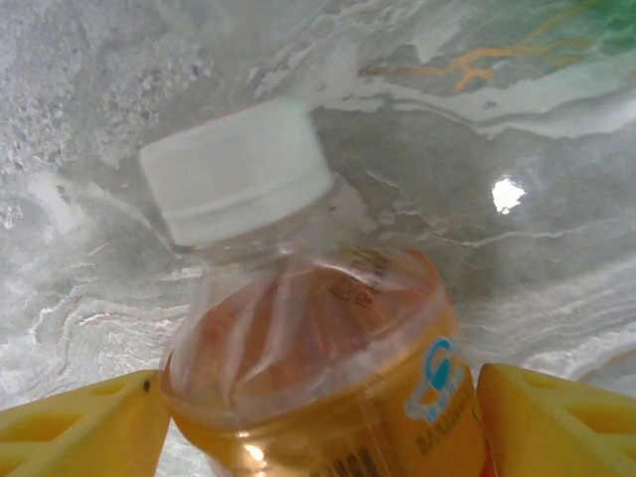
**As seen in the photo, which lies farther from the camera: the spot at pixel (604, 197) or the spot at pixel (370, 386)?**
spot at pixel (604, 197)

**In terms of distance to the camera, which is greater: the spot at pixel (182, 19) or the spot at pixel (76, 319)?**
spot at pixel (76, 319)

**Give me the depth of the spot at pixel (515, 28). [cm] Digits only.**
8.3

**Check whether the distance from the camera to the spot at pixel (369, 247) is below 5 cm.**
No

